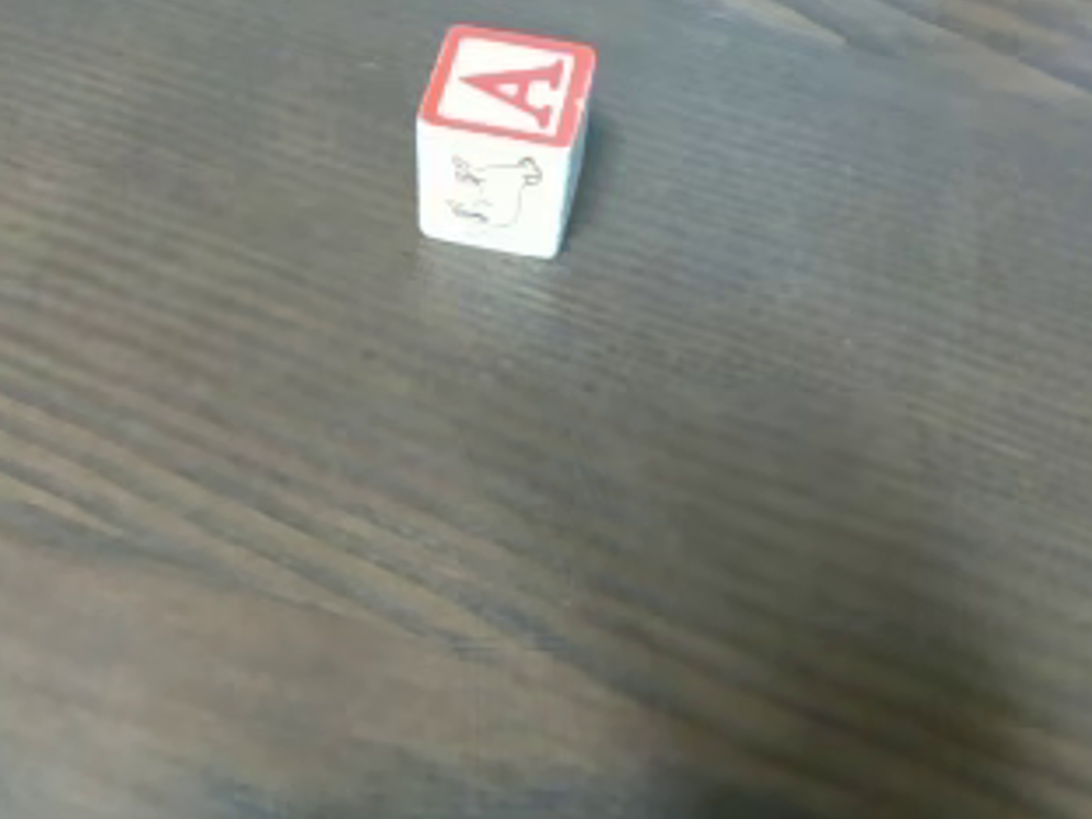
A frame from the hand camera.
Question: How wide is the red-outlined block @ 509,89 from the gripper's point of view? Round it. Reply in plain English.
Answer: The estimated width of the red-outlined block @ 509,89 is 3 cm.

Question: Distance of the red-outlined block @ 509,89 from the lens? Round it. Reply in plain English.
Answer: Measured from the camera, the red-outlined block @ 509,89 is 22 cm away.

